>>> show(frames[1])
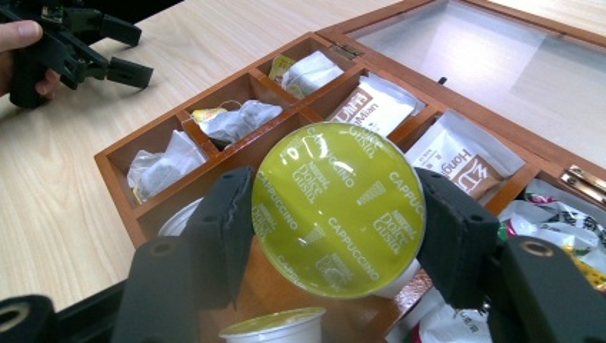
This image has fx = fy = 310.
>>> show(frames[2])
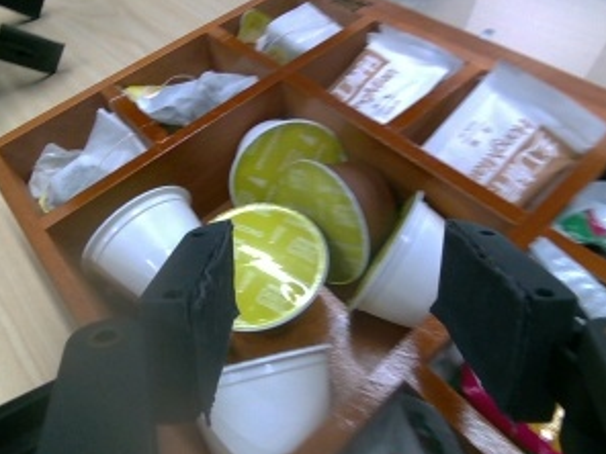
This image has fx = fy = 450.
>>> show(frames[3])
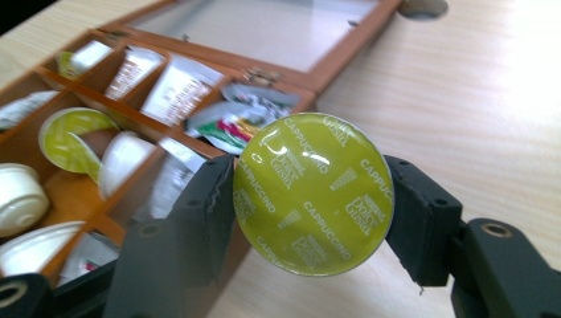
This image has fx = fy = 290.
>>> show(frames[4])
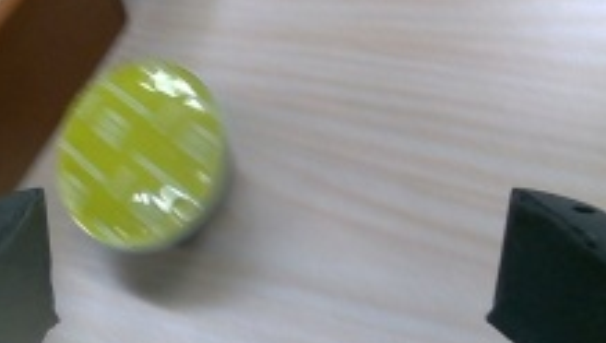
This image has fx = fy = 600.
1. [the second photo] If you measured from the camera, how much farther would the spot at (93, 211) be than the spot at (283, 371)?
0.048 meters.
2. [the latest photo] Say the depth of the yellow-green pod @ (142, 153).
0.166 meters.
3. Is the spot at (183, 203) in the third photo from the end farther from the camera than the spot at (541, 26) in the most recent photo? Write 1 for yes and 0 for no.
0
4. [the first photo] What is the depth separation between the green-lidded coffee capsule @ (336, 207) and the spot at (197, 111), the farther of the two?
0.147 meters.
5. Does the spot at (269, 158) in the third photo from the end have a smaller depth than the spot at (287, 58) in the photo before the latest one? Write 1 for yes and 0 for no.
1
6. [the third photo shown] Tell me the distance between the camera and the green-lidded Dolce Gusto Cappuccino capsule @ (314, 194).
0.085 meters.
